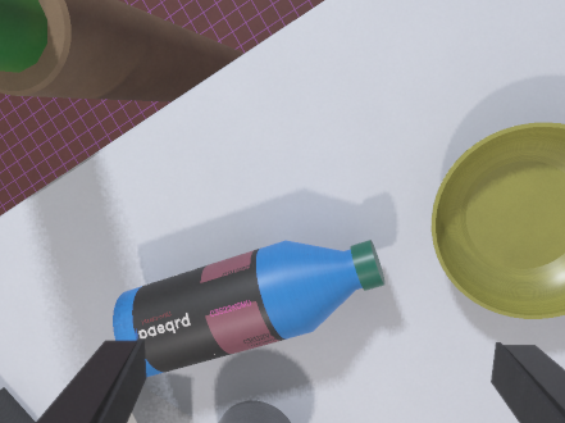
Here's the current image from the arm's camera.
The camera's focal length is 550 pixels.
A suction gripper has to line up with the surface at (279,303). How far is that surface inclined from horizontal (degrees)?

2

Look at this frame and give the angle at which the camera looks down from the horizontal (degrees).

76

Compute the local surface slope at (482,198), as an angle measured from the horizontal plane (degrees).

0

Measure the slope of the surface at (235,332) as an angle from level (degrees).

19

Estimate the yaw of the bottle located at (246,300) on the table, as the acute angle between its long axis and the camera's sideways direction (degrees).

20

